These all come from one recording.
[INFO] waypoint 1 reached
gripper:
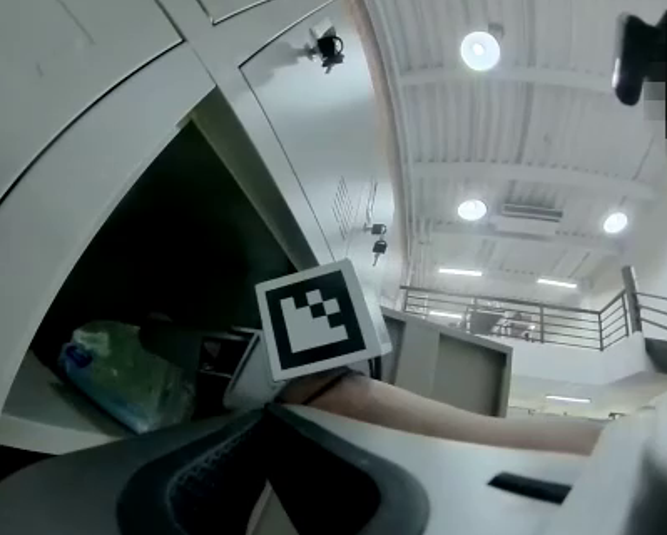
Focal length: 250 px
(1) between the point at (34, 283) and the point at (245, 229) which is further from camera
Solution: the point at (245, 229)
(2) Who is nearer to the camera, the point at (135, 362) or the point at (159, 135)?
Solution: the point at (159, 135)
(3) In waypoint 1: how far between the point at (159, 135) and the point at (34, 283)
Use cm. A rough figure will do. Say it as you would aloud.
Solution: eight centimetres
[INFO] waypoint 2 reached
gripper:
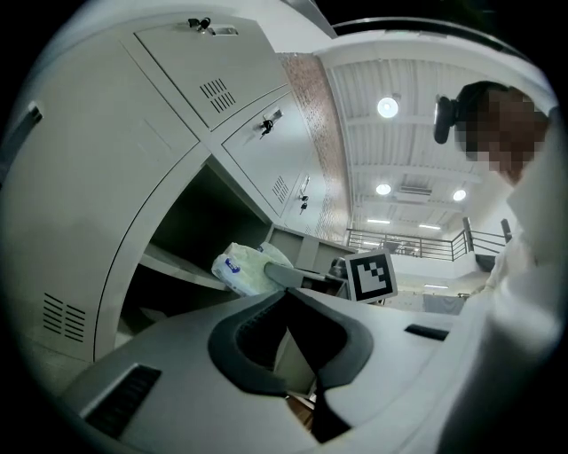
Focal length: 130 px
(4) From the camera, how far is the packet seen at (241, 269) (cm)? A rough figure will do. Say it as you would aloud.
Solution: twenty-one centimetres
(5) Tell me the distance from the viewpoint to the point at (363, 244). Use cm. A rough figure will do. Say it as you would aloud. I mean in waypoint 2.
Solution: four hundred sixty-four centimetres
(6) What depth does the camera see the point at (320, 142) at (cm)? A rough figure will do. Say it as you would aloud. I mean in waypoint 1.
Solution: twenty-six centimetres
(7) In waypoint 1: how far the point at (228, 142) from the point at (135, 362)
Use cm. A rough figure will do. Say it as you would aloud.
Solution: twenty-one centimetres
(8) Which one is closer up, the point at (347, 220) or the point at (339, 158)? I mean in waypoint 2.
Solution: the point at (339, 158)
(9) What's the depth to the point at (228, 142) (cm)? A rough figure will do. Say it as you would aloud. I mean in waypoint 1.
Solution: fifteen centimetres
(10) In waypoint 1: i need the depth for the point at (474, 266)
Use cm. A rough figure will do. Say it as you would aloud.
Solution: five hundred eighty centimetres
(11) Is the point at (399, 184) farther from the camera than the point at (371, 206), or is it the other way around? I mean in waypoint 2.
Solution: the point at (371, 206)
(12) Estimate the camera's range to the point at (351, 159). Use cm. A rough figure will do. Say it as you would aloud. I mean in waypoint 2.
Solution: three hundred eighty-six centimetres
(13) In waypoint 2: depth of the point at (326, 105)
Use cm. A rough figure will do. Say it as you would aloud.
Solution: one hundred ninety-four centimetres
